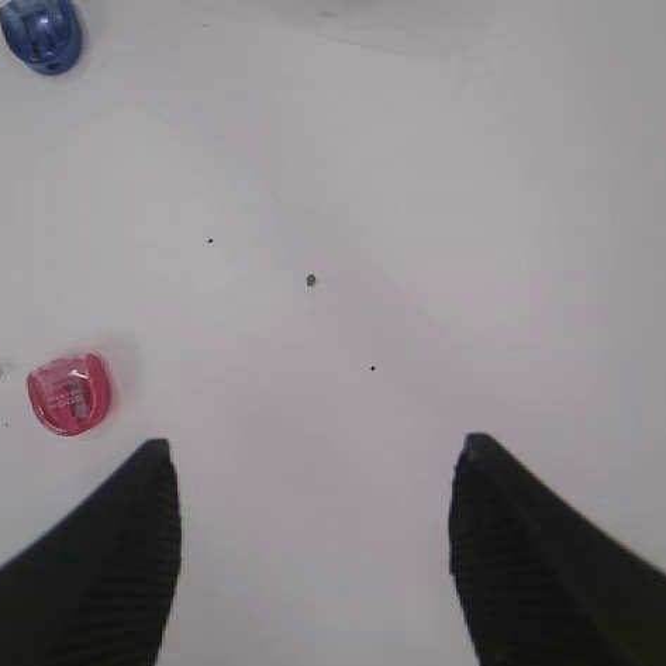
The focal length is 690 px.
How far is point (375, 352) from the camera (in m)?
0.376
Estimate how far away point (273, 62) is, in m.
0.379
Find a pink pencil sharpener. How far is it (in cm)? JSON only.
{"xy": [69, 387], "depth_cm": 35.8}
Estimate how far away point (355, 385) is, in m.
0.375
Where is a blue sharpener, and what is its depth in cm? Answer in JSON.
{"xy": [41, 28], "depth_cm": 36.2}
